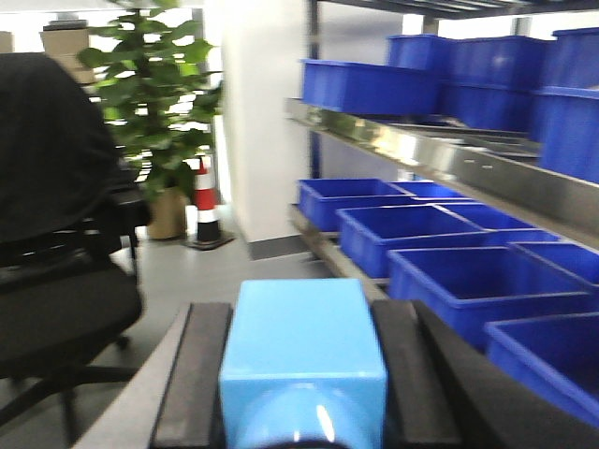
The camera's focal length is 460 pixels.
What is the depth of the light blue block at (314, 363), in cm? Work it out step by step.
Physical size ≈ 2.9 cm
Edge pixels: (223, 363), (383, 363)
Size in the image = 383 - 223 = 160 px
Depth = focal length · physical size / size in the image = 460 · 2.9 / 160 = 8.3 cm
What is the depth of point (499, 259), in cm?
150.7
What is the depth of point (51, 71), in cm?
149.9
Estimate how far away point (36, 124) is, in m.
1.493
